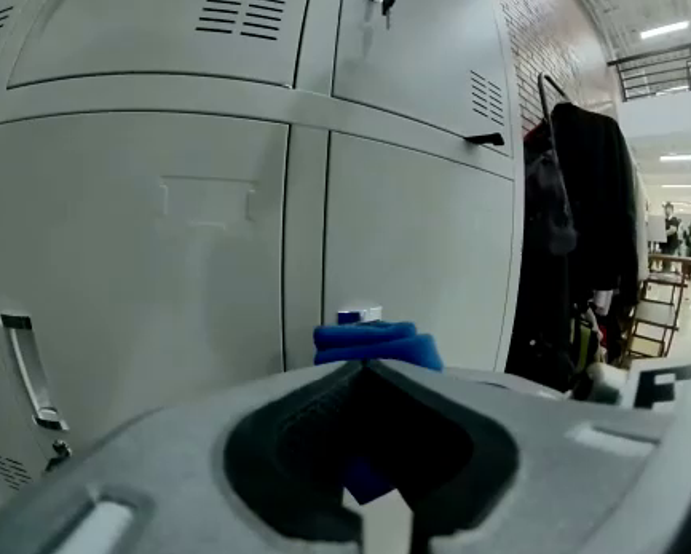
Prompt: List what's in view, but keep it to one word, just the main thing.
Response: lockers

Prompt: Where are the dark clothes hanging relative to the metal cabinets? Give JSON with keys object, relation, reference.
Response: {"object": "dark clothes", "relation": "next to", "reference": "metal cabinets"}

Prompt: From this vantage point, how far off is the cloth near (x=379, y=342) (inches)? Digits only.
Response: 5.7

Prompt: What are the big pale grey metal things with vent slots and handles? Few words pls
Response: metal lockers

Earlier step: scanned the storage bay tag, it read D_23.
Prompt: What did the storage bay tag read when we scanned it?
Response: The storage bay tag read D_23.

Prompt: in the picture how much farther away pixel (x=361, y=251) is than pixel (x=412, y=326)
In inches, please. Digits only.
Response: 2.4

